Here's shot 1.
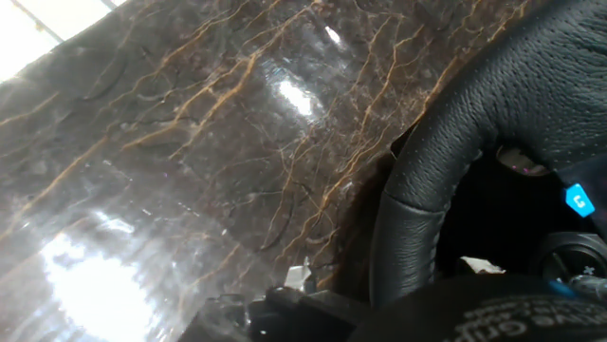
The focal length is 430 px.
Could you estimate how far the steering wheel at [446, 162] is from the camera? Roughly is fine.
about 18 cm
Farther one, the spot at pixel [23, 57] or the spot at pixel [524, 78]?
the spot at pixel [23, 57]
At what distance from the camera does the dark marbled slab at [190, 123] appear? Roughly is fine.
about 29 cm
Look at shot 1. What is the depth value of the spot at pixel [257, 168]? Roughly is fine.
about 29 cm
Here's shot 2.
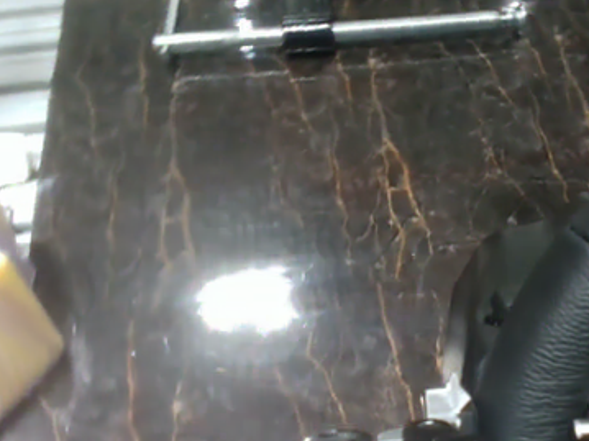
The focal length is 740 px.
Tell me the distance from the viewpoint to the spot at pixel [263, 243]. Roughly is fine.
about 47 cm
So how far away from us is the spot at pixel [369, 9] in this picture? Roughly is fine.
about 60 cm
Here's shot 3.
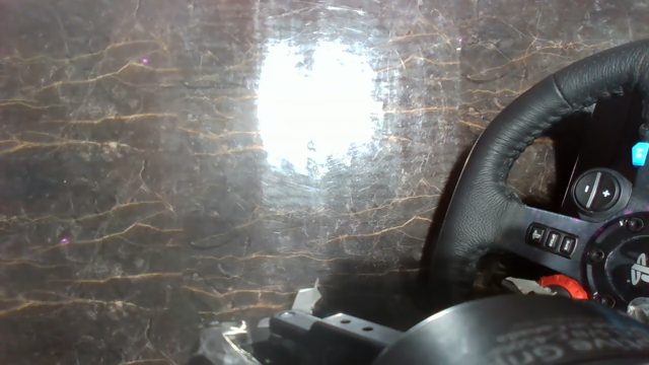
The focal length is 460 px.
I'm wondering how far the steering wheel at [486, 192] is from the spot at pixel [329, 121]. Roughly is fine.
about 16 cm
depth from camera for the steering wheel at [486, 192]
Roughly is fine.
about 33 cm
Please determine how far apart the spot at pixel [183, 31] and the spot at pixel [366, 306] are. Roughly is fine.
about 30 cm
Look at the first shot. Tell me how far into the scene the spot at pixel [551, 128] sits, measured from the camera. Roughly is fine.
about 17 cm
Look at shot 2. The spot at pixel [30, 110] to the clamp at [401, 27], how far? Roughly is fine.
about 28 cm
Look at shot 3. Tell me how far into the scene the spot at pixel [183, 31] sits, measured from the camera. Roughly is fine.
about 42 cm
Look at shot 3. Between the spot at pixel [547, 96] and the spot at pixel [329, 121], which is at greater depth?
the spot at pixel [329, 121]
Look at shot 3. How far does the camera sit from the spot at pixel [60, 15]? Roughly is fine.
about 42 cm
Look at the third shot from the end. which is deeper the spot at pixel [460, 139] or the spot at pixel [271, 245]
the spot at pixel [271, 245]
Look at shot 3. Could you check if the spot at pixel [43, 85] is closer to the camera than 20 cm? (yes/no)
no
